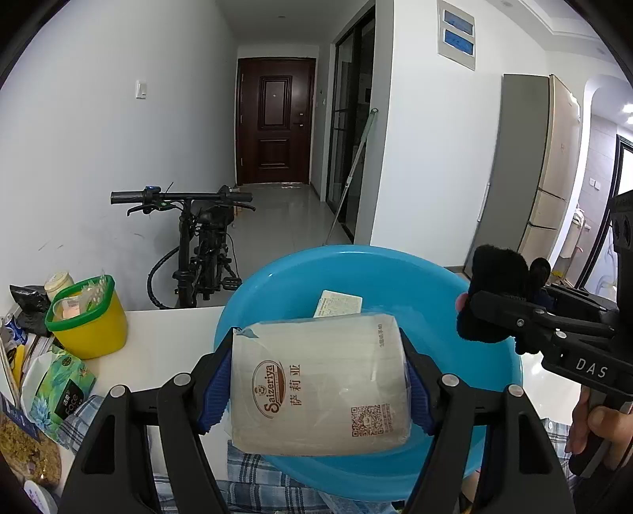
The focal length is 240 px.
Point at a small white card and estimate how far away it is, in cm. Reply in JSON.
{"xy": [338, 303], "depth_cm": 32.4}
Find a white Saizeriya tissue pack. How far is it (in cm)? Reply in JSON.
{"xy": [321, 387], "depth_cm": 8.4}
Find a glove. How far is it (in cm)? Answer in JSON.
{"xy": [499, 269], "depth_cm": 12.7}
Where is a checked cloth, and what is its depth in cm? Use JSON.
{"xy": [244, 467], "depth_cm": 17.8}
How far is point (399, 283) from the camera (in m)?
0.372
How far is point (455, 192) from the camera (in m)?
1.457
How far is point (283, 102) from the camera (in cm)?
316.2
